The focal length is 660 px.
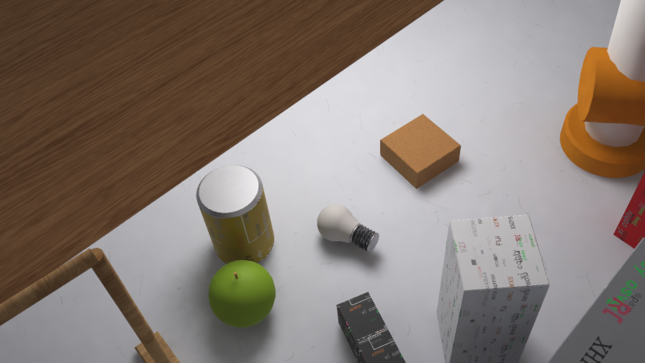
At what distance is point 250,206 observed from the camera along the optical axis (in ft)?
2.325

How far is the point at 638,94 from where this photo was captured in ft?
2.437

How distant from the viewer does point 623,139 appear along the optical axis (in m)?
0.806

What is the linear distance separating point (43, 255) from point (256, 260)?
129.4 cm

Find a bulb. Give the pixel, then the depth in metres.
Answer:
[345,227], 0.769 metres

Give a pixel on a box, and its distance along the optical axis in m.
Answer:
(489, 289), 0.548 m

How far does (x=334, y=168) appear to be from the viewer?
872 millimetres

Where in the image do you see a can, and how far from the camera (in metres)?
(236, 214), 0.704 metres

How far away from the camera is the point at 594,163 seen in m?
0.817

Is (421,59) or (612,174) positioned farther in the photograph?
(421,59)

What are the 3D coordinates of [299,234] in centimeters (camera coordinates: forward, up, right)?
(81.2, -6.5, -2.9)

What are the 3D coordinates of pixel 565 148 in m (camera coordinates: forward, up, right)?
(0.851, 0.042, 0.315)

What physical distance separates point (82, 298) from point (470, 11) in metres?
0.720

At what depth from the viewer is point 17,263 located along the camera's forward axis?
184.3 cm

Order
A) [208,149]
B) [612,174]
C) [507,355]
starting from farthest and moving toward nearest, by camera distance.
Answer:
[208,149] > [612,174] > [507,355]

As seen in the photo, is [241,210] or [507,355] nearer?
[507,355]

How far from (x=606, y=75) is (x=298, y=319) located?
0.445 m

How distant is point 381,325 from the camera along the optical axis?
68.1cm

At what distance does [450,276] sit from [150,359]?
1.107ft

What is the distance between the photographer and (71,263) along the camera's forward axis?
463mm
